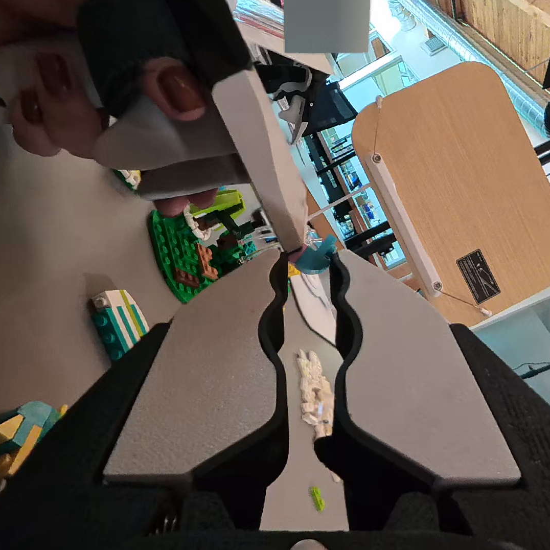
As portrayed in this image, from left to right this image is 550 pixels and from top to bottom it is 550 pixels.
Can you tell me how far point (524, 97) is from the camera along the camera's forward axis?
12.774ft

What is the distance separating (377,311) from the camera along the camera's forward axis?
97mm

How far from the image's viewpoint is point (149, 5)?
12.5cm

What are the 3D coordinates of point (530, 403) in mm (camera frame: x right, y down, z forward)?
(48, 24, 71)

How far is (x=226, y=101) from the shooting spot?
127mm

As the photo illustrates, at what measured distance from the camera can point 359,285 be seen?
0.347 ft

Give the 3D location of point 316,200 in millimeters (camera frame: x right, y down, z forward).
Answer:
(86, -142, 783)

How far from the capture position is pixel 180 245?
27.6 cm

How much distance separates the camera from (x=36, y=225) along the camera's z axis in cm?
18.7

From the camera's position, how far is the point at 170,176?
0.554 ft

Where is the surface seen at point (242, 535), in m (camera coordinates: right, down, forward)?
(-0.004, 0.034, 0.053)

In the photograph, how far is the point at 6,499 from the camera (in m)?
0.064
